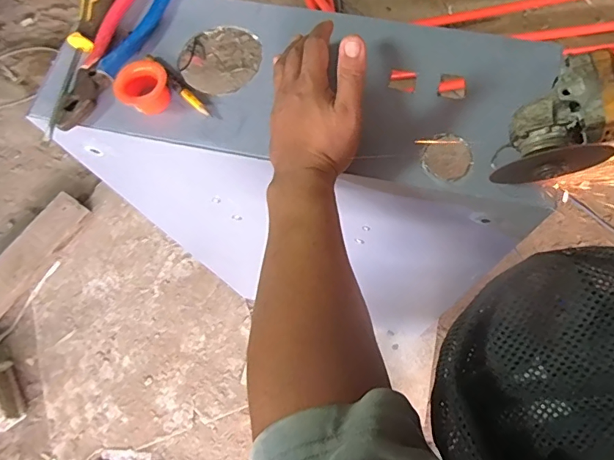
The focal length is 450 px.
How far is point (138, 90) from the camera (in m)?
0.460
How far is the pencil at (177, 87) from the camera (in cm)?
48.9
